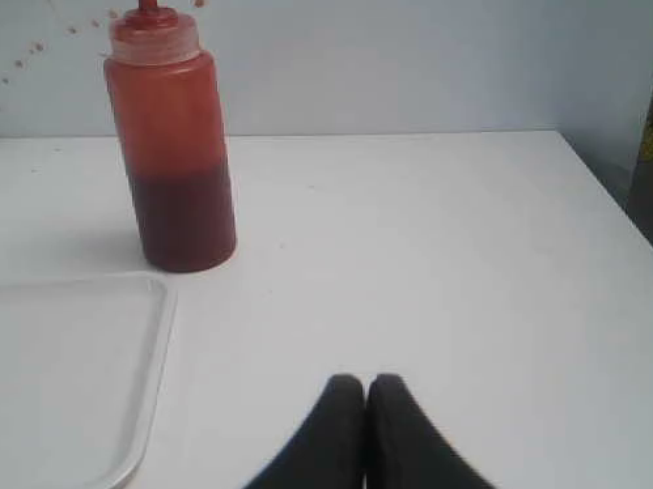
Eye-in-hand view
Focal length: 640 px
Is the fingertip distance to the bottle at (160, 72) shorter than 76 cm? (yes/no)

Yes.

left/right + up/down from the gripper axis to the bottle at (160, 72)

12.3 cm to the left; 5.0 cm up.

